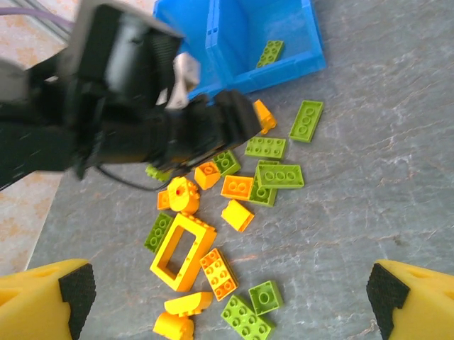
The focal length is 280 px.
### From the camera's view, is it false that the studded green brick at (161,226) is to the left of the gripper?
no

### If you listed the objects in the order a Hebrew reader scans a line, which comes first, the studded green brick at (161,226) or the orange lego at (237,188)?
the orange lego

